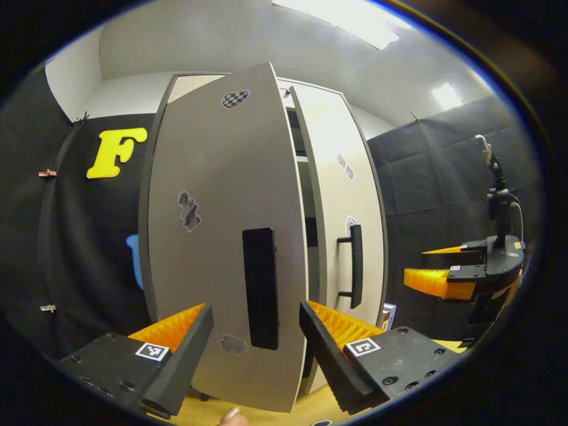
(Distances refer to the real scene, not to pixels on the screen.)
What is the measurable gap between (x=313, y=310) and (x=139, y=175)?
0.901 m

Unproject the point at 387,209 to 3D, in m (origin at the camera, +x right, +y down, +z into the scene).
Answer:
(0.750, -0.028, 1.215)

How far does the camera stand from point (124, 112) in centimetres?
69.1

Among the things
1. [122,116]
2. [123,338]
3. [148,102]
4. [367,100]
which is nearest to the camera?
[123,338]

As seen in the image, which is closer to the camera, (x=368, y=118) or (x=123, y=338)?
(x=123, y=338)

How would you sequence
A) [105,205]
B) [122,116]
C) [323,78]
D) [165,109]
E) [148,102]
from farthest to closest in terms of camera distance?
[323,78], [148,102], [122,116], [105,205], [165,109]

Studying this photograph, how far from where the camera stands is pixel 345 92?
1591mm

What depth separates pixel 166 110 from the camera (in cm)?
30.5

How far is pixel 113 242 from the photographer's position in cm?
55.0

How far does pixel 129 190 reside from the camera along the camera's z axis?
2.047 feet

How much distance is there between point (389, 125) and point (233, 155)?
2791mm

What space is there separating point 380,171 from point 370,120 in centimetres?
103.0

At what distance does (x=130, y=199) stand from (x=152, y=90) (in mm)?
1001

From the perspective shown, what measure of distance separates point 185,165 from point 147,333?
0.268 m

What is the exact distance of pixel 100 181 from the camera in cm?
53.9

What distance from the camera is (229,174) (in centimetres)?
23.5

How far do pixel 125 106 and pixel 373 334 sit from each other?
149.0 centimetres

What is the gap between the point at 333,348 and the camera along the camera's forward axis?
72 millimetres

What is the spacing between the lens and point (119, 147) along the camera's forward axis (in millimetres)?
608

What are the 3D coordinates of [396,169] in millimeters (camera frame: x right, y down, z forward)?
(792, -335, 1122)

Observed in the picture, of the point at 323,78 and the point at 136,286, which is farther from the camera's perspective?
the point at 323,78

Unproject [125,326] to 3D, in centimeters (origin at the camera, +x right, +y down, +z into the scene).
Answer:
(-67.9, 59.8, 46.8)
